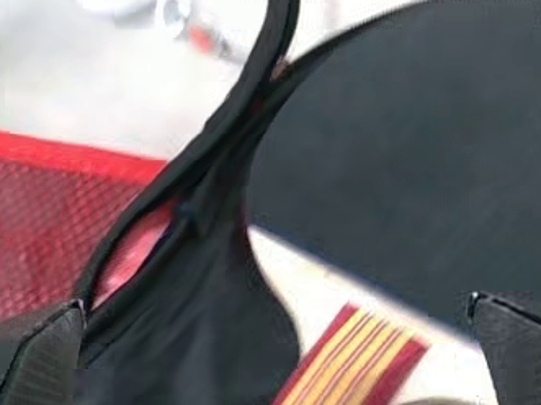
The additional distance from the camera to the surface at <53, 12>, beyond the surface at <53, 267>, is 9.4 centimetres.
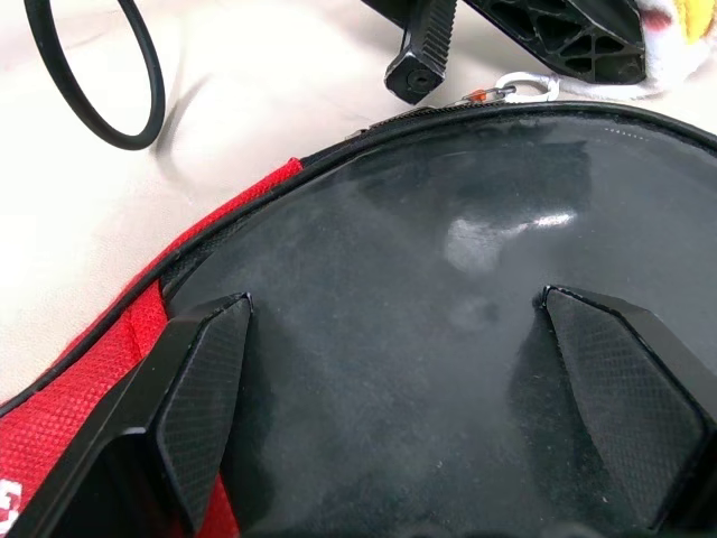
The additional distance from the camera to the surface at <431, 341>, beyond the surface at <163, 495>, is 4.0 centimetres.
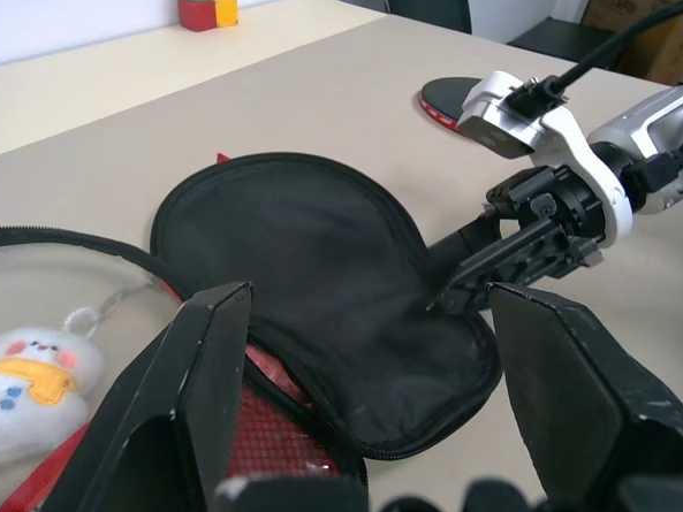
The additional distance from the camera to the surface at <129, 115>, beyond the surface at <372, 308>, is 19.7 centimetres.
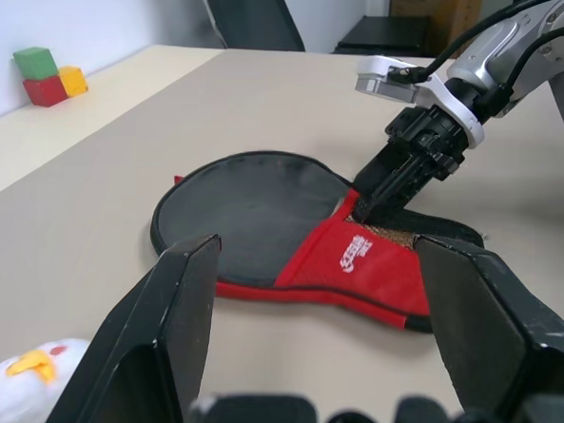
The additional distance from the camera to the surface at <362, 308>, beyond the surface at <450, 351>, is 15.5 centimetres.
